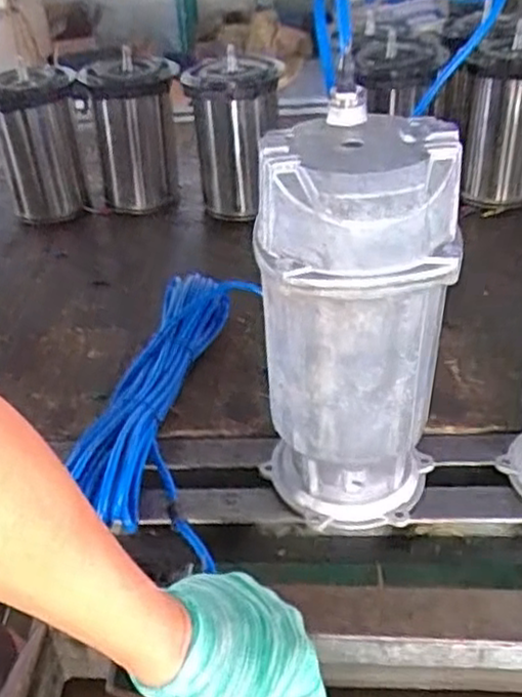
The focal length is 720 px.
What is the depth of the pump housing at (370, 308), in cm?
52.5
